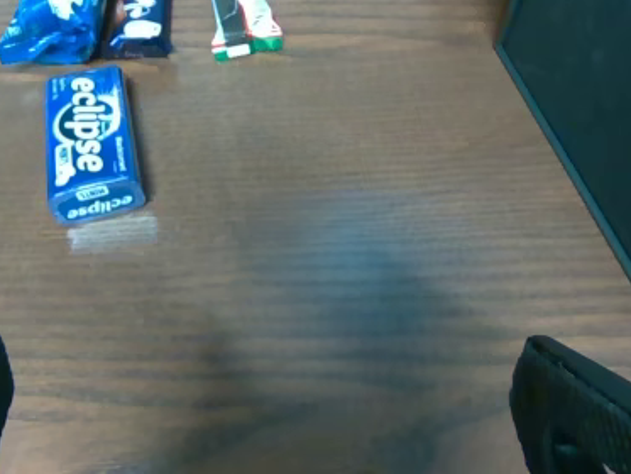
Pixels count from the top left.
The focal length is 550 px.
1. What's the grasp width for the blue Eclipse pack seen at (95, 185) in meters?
around 0.037 meters
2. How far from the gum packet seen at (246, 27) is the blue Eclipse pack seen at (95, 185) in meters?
around 0.127 meters
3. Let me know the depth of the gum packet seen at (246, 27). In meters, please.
around 0.305 meters
